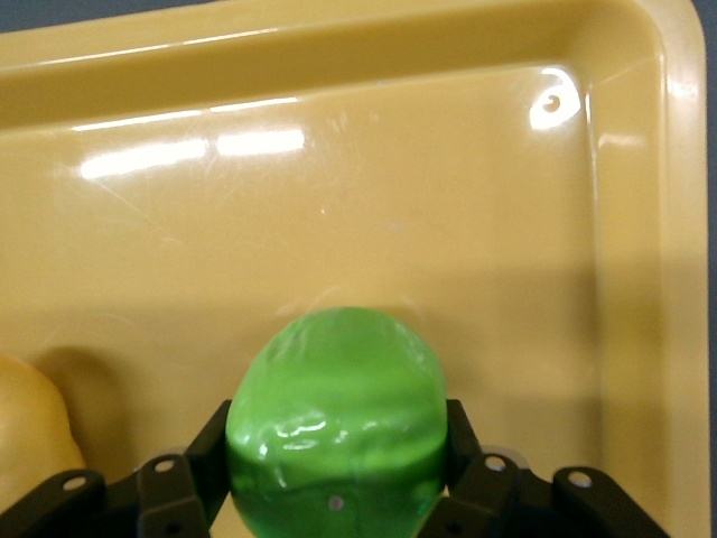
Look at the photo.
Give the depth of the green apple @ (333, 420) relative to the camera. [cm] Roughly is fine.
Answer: 11 centimeters
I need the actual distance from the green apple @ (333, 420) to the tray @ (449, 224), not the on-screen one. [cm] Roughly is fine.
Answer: 9 centimeters
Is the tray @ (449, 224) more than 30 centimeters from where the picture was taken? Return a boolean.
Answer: false
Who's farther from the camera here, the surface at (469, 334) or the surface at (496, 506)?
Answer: the surface at (469, 334)
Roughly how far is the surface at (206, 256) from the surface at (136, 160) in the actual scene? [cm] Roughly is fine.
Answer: 5 centimeters
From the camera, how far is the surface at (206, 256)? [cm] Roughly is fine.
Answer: 18 centimeters
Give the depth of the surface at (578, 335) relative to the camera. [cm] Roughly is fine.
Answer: 17 centimeters
